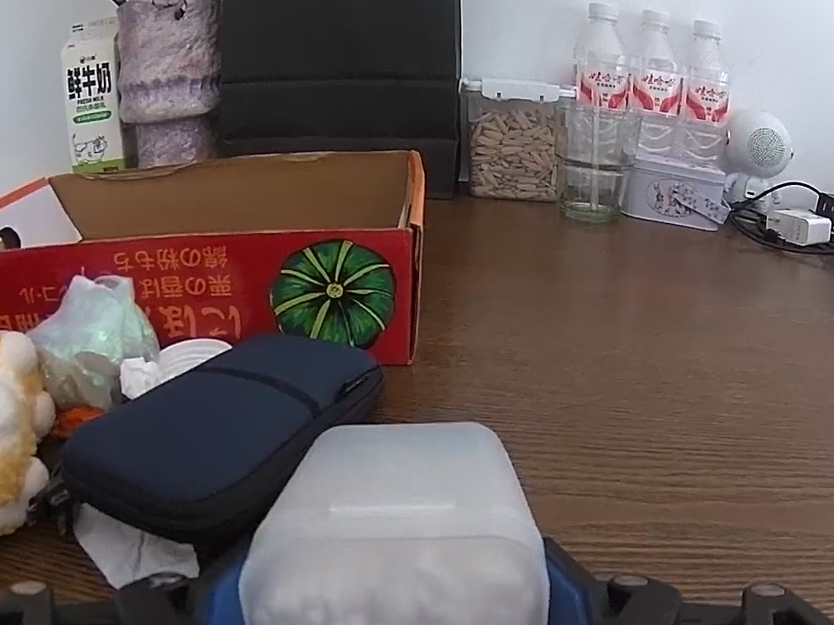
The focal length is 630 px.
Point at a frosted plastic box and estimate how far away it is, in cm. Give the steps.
Location: (399, 551)
Opposite edges: (244, 566), (545, 560)
Apparent size = sqrt((545 - 244)^2 + (566 - 560)^2) = 301 px
Physical size: about 5.4 cm
Distance from the camera = focal length * physical size / apparent size = 630 * 5.4 / 301 = 11.3 cm
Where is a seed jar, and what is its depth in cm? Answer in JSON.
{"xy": [513, 142], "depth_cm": 59.2}
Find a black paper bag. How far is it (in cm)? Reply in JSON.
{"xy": [340, 36], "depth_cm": 55.8}
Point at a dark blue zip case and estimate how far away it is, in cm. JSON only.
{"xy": [221, 433], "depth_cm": 19.5}
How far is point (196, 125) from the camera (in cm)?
63.9
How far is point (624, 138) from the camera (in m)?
0.549
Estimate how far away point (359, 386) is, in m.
0.245
